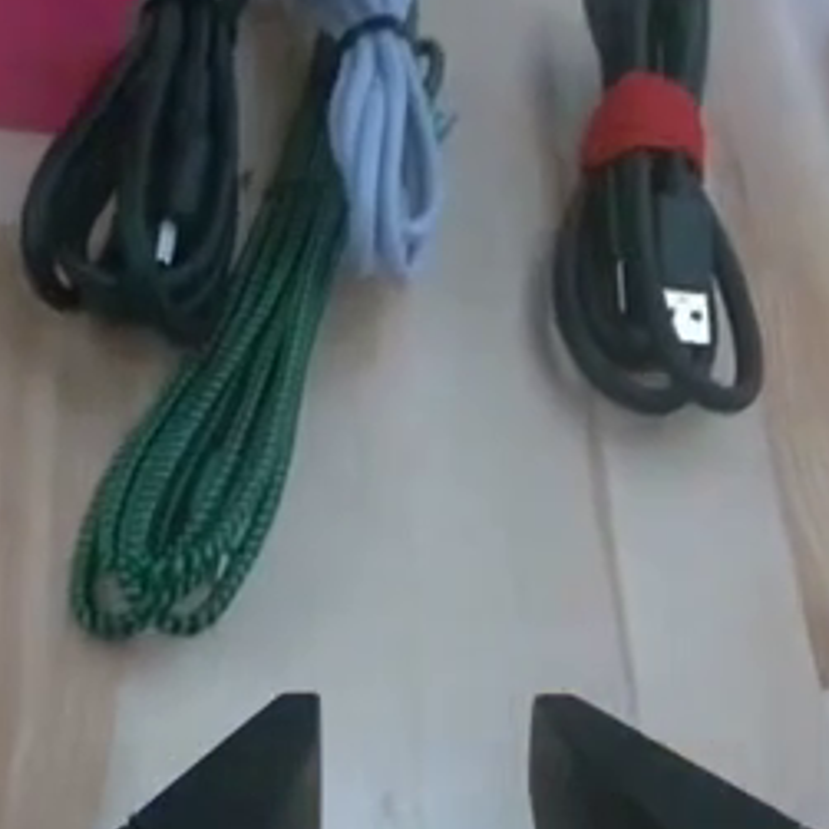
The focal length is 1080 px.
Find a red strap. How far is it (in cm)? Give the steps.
Location: (648, 117)
Opposite edges: (593, 119), (702, 122)
Span in pixels = sqrt((702 - 593)**2 + (122 - 119)**2) = 109 px
Actual span ~ 2.4 cm
Distance = focal length * actual span / span in pixels = 1080 * 2.4 / 109 = 23.8 cm
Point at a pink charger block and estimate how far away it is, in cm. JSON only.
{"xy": [34, 1], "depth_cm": 18.2}
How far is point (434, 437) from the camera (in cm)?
20.9
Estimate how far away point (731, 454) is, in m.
0.235
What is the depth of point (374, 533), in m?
0.196
